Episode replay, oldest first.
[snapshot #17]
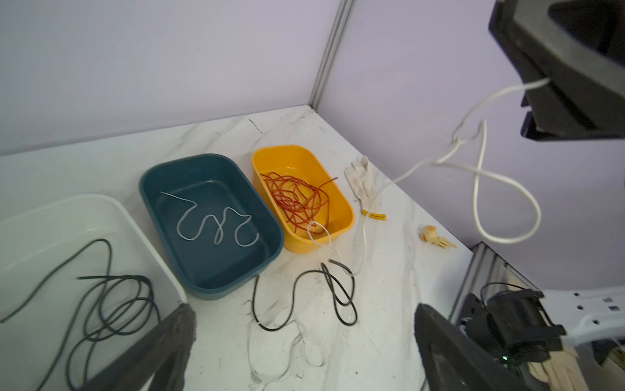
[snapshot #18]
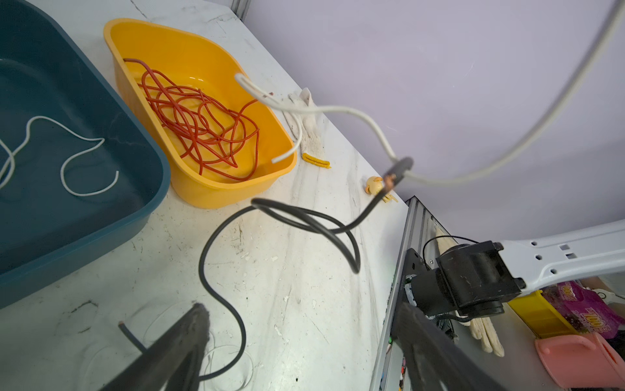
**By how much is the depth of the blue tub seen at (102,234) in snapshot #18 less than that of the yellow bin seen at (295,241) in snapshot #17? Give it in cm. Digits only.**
24.4

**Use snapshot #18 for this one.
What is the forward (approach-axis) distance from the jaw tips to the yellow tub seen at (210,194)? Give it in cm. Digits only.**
14.2

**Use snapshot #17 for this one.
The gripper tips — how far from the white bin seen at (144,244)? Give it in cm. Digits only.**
29.6

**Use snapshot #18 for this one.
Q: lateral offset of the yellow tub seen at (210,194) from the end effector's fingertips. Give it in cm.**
left: 9.7

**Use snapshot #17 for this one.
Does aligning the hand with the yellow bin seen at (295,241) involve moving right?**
no

